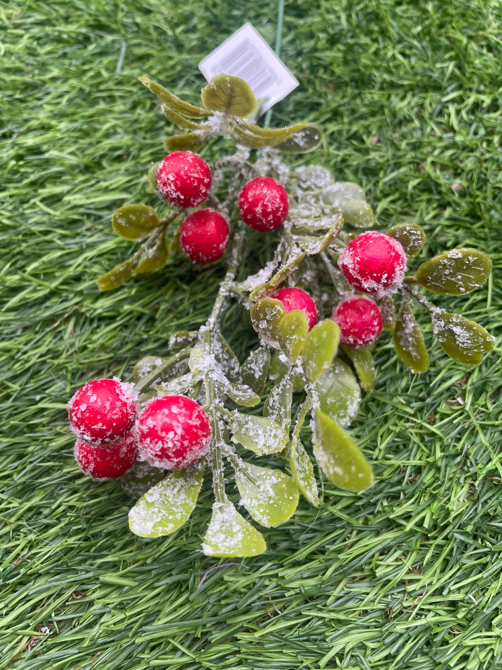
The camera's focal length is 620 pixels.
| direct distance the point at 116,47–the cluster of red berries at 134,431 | 7.0 in |
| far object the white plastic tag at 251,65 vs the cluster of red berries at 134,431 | the white plastic tag |
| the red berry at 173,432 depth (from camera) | 6.2 in |
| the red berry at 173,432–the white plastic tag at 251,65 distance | 5.9 in |
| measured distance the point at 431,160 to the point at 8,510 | 7.9 in |
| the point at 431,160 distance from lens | 9.5 in |
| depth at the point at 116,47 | 10.5 in |
